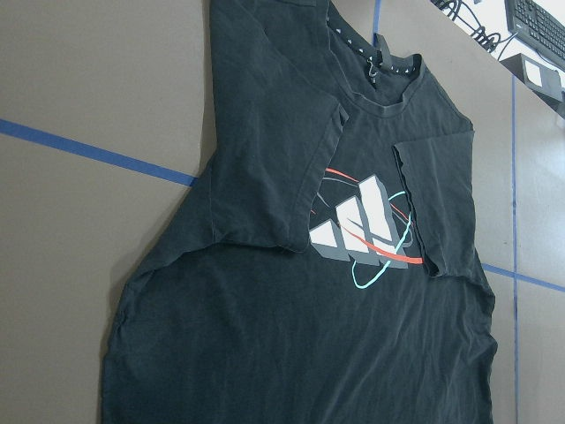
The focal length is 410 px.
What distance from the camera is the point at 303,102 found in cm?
45.9

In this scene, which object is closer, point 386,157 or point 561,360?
point 386,157

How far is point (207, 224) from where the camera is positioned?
36.2 cm

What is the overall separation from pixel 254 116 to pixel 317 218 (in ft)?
0.422

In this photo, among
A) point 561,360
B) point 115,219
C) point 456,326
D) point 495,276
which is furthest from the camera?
point 561,360

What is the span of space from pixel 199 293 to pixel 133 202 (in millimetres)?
95

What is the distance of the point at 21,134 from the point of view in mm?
293

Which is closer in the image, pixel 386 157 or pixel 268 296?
pixel 268 296

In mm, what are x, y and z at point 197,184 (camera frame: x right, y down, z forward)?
(-76, -27, 367)

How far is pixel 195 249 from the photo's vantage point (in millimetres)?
351

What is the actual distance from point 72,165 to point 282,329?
0.236m

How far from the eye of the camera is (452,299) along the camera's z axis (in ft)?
1.930

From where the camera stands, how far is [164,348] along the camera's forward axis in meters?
0.333

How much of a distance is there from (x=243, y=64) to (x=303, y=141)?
0.335 ft

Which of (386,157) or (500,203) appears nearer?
(386,157)

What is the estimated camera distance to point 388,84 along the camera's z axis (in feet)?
1.836

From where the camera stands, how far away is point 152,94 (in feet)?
1.171

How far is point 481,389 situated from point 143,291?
0.527 metres

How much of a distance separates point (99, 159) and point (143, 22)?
13.2cm

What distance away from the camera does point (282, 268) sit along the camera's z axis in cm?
41.2

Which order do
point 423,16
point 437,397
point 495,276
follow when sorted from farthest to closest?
point 495,276, point 423,16, point 437,397

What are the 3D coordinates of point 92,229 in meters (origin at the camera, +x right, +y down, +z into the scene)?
(-0.146, 0.011, 0.314)

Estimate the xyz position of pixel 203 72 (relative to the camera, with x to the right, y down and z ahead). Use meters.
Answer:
(-0.076, -0.135, 0.391)
